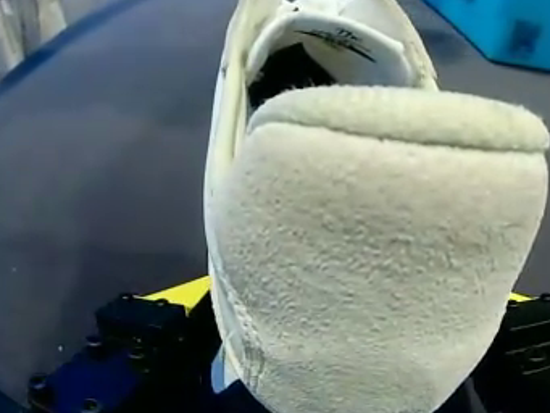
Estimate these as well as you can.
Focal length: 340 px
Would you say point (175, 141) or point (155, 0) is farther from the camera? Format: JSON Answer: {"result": "point (155, 0)"}
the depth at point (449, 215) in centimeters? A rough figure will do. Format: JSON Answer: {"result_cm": 5}
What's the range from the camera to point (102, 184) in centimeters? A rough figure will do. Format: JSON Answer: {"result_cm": 20}
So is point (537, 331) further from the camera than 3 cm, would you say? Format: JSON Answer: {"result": true}
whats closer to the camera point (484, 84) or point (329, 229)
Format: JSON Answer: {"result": "point (329, 229)"}
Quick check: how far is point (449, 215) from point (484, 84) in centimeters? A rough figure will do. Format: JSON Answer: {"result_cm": 31}
